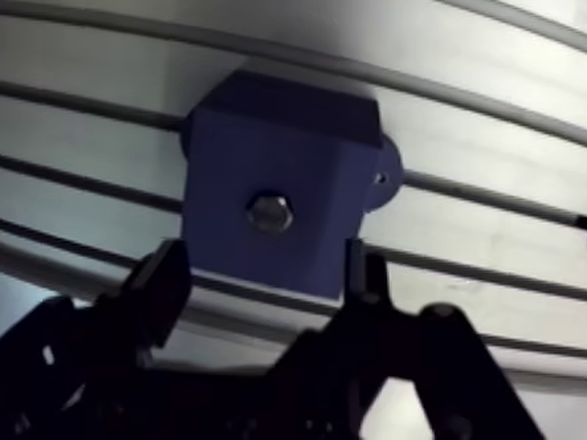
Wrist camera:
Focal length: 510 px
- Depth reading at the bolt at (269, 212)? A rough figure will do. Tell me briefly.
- The bolt at (269, 212) has a depth from the camera of 20 cm.
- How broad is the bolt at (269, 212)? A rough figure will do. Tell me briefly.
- The span of the bolt at (269, 212) from edge to edge is 2 cm.
